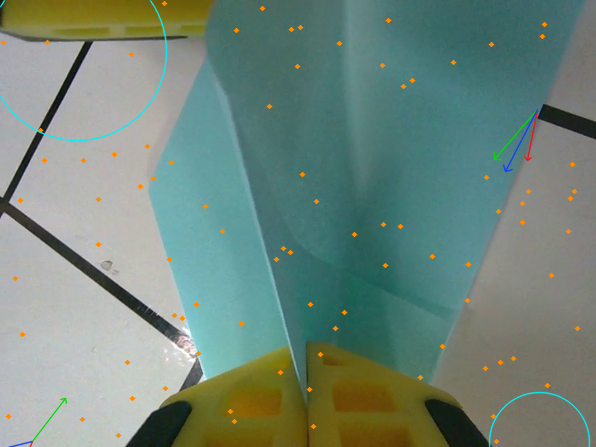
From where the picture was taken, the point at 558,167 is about 8.8 centimetres away.
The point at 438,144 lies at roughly 9.4 centimetres from the camera.
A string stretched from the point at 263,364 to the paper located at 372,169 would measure 5.6 centimetres.
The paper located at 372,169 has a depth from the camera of 9.7 centimetres.
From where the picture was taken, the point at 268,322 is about 10.2 centimetres away.
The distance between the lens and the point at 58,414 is 11.8 centimetres.
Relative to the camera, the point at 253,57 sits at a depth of 11.2 centimetres.
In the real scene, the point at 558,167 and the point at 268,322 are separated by 8.3 centimetres, point to point.
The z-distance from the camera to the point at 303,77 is 10.6 centimetres.
